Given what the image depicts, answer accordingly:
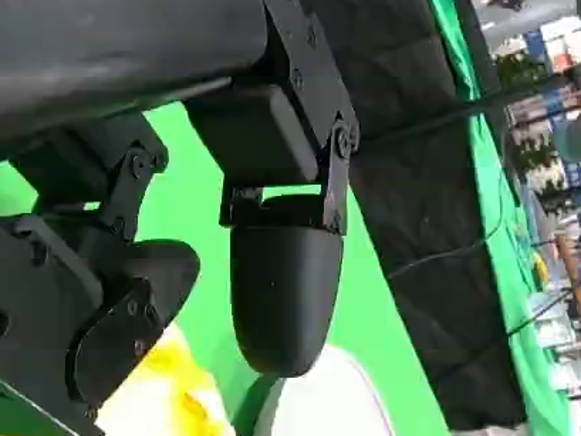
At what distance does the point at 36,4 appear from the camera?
0.210 ft

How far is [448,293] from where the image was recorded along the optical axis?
3.325ft

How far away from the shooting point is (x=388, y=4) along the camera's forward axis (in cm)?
87.6

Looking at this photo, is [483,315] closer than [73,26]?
No

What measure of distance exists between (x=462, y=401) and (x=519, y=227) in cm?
38.6

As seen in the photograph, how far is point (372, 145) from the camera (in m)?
0.952

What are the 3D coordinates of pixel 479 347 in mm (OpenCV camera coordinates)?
(345, 238, 1032)

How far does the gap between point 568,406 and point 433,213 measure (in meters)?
0.497

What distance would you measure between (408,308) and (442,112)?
0.369 m

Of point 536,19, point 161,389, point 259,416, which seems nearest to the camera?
point 161,389

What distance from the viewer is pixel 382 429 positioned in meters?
0.391

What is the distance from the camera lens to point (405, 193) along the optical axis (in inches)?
38.22

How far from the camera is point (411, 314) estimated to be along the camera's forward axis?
3.447 feet

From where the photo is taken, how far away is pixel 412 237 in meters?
0.996

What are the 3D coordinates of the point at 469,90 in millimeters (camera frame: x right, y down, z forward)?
(295, -212, 929)

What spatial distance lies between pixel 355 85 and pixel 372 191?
18.4 cm

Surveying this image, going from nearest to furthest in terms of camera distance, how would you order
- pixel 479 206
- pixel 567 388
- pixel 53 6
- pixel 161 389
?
pixel 53 6
pixel 161 389
pixel 479 206
pixel 567 388

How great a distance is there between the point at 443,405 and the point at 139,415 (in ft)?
3.428

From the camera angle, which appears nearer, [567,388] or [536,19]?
[567,388]

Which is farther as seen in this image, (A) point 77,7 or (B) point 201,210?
(B) point 201,210

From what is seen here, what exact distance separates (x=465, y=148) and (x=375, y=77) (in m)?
0.187

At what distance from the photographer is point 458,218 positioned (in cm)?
96.1

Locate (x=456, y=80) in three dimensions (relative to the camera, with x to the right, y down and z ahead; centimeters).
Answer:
(27.2, -22.7, 92.3)
